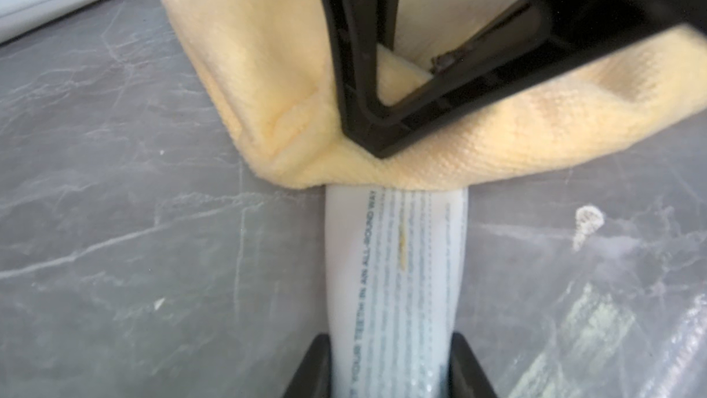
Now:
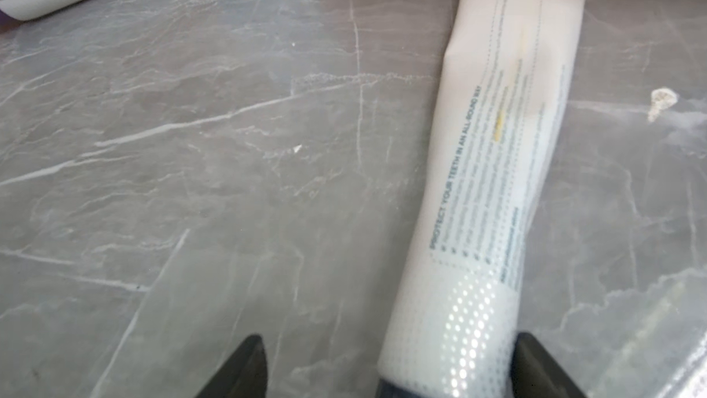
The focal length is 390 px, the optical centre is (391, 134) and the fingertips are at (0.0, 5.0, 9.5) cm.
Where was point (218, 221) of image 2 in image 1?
out of view
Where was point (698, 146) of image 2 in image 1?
[627, 282]
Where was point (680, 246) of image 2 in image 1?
out of view
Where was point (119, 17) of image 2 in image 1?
out of view
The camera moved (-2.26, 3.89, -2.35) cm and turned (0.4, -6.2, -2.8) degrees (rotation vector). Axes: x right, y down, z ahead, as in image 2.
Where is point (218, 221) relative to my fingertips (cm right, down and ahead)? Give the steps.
Match in image 1: out of view, so can't triangulate
Depth by eye ≈ 13.5 cm
Right of the camera ≈ -6.0 cm
Down from the camera ≈ 2.8 cm
Offset = (right, down, depth) - fingertips = (-6.0, 2.8, 13.5) - (0.0, 5.0, 9.5) = (-6.0, -2.2, 4.0) cm
Would the fingertips close on that exact spot? no
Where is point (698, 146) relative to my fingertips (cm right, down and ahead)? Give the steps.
Match in image 1: (627, 282)
Lens distortion: small
Without the rotation = (627, 282) rotated by (-0.4, 6.2, 2.8) degrees = (681, 310)
Disparity in y = 310 - 146 = 164 px
Pixels from centre = 310 - 134 = 176 px
Depth = (focal length * move down - pixels from centre * move ahead) / disparity = (390 * 3.89 - 176 * (-2.35)) / 164 = (1517.1 - (-413.6)) / 164 = 1930.7 / 164 = 11.8 cm
Right of the camera = (x - centre x) * depth / focal length = (698 - 391) * 11.8 / 390 = 9.3 cm
Down from the camera = (y - centre y) * depth / focal length = (146 - 134) * 11.8 / 390 = 0.4 cm
Offset = (right, down, depth) - fingertips = (9.3, 0.4, 11.8) - (0.0, 5.0, 9.5) = (9.3, -4.6, 2.3) cm
Would the fingertips close on that exact spot? no
